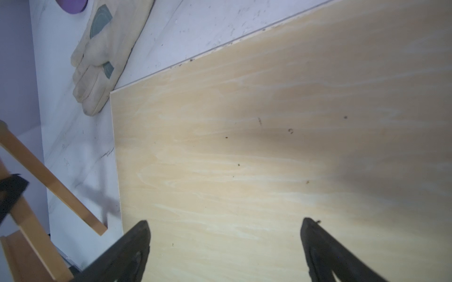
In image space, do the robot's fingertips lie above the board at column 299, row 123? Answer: No.
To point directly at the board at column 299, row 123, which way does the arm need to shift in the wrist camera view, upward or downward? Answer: Up.
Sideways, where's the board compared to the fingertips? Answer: 6 centimeters to the right.
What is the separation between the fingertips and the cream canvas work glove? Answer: 30 centimeters.
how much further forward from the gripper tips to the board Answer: 7 centimeters.
